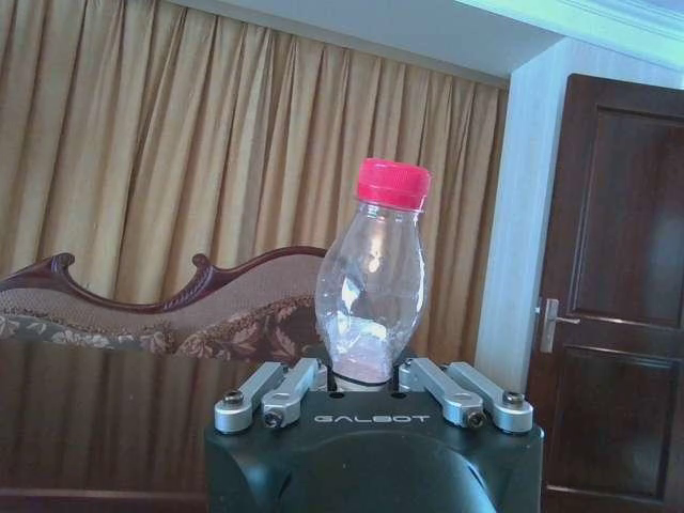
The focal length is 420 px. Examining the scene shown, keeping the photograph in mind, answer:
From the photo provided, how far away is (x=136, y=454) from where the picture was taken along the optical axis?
410 mm

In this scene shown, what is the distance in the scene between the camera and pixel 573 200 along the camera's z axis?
1858 mm

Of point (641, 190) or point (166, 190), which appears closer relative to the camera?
point (641, 190)

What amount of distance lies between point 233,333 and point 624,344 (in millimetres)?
1709

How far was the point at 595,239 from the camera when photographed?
6.089 feet

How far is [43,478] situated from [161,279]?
2.15 m

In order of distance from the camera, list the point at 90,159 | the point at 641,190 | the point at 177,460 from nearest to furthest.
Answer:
the point at 177,460 → the point at 641,190 → the point at 90,159

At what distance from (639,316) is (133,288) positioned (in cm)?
255.7

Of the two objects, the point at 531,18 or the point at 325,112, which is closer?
the point at 531,18

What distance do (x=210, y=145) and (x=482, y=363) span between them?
76.86 inches

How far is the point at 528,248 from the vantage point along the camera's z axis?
202.8 centimetres

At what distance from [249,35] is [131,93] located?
75.1 cm

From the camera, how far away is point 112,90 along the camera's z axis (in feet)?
7.53

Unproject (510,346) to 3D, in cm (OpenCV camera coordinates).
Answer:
(85.2, 43.3, 205.6)

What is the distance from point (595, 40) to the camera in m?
2.03

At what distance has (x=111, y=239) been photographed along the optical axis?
7.481 ft

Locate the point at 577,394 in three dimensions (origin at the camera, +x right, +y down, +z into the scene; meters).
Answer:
(1.067, 0.605, 1.845)

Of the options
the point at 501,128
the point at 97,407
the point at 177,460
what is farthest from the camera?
the point at 501,128

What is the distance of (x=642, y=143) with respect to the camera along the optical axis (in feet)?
6.15

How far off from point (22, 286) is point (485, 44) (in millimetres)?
2473

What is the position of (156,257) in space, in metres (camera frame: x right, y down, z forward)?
(-1.022, -0.012, 2.353)

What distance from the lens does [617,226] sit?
6.102ft
